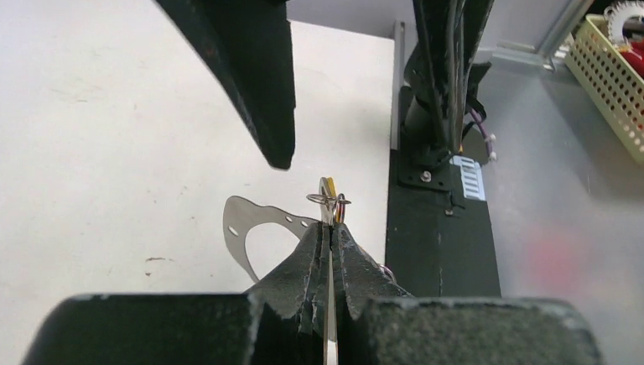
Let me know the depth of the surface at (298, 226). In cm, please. 40
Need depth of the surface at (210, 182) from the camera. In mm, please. 429
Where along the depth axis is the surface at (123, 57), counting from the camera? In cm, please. 55
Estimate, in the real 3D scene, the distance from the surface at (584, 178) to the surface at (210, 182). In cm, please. 51
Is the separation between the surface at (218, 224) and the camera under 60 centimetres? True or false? True.
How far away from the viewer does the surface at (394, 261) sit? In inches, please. 15
